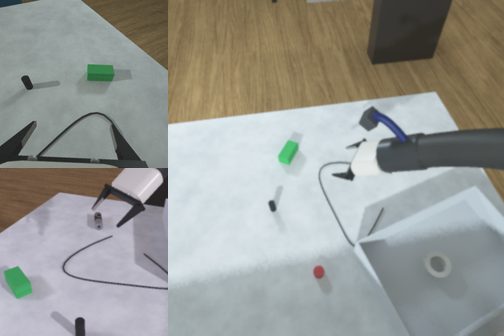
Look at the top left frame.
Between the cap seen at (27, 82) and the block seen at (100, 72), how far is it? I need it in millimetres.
The distance is about 150 millimetres.

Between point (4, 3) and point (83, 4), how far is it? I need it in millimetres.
The distance is about 1143 millimetres.

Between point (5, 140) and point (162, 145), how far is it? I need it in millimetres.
The distance is about 271 millimetres.

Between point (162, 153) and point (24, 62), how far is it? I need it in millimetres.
The distance is about 345 millimetres.

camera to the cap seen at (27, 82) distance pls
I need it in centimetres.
Roughly 26 centimetres.

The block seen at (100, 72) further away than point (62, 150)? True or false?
true

